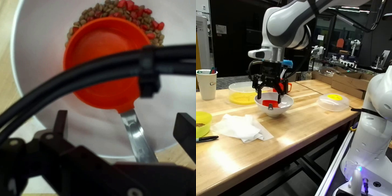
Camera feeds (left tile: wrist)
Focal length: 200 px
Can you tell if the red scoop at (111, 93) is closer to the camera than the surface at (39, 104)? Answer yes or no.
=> No.
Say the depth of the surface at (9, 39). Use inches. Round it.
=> 8 in.
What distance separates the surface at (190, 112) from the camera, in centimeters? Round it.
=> 19 cm.
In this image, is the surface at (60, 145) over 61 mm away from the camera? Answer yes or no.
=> Yes.
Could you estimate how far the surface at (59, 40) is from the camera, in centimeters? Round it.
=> 18 cm.
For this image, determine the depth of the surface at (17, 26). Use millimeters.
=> 129 mm.
